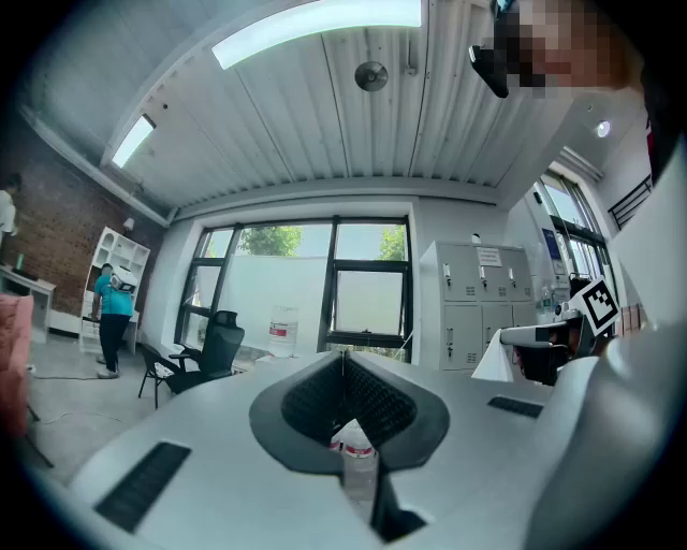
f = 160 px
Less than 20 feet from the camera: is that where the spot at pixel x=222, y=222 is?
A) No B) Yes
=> B) Yes
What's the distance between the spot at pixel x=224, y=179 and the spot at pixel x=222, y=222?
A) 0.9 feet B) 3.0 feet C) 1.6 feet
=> B) 3.0 feet
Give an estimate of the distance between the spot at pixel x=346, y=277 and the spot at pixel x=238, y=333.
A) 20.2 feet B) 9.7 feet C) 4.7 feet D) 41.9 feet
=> C) 4.7 feet
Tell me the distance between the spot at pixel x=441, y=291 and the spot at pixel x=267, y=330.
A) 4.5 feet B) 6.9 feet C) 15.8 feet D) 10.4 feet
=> B) 6.9 feet
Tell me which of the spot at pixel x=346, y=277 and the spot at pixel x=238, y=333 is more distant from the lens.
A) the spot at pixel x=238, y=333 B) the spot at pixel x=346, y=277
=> B) the spot at pixel x=346, y=277
